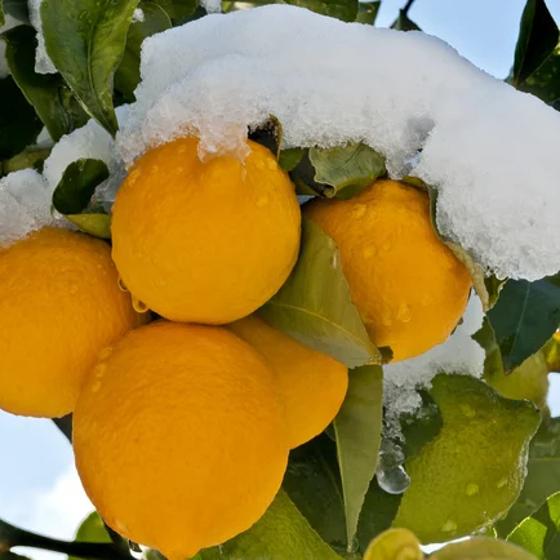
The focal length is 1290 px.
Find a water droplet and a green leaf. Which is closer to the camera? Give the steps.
Water droplet: at (391, 469), depth ~ 49.9 cm
Green leaf: at (359, 439), depth ~ 45.1 cm
Depths: 45.1 < 49.9
Answer: green leaf
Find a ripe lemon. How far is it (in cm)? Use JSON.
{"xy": [31, 320], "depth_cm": 43.0}
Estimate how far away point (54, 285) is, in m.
0.435
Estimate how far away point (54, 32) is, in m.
0.451
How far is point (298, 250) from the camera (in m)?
0.428
